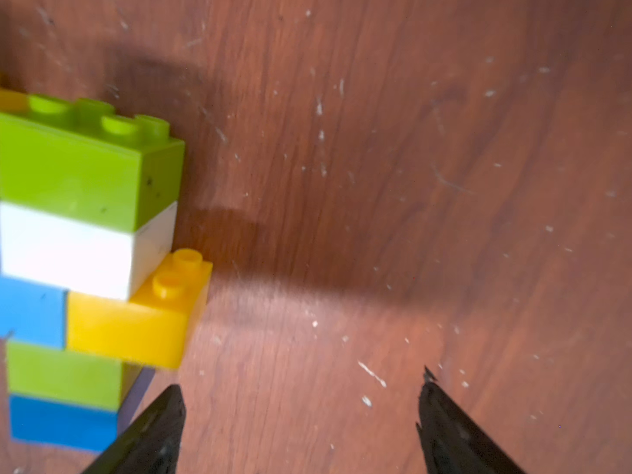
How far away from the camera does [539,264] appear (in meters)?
0.121

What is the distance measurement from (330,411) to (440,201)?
102 millimetres

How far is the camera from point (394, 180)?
10.5 centimetres

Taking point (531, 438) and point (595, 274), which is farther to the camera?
point (531, 438)

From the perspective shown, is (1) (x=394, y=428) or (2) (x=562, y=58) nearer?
(2) (x=562, y=58)

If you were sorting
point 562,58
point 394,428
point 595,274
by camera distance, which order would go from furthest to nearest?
1. point 394,428
2. point 595,274
3. point 562,58

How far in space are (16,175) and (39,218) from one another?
1.0 centimetres

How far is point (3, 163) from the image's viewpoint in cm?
6.5

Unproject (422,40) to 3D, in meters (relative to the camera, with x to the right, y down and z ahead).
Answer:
(0.033, -0.057, 0.092)

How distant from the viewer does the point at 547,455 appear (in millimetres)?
162

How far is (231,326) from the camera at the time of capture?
119mm

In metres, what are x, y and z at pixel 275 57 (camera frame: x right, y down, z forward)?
(-0.013, -0.051, 0.090)

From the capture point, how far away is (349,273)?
115mm

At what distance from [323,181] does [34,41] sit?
0.307ft

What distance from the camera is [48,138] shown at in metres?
0.064

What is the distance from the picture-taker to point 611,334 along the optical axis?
137 millimetres

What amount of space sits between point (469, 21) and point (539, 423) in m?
0.176

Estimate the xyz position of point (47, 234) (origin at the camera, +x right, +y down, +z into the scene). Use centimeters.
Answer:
(-6.7, -0.1, 7.0)

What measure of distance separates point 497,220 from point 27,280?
5.92 inches

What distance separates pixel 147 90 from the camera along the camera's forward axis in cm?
8.9

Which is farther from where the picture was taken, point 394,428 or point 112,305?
point 394,428

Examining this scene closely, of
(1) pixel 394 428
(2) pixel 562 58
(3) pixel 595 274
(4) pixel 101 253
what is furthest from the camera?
(1) pixel 394 428

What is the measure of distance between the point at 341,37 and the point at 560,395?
0.181 metres
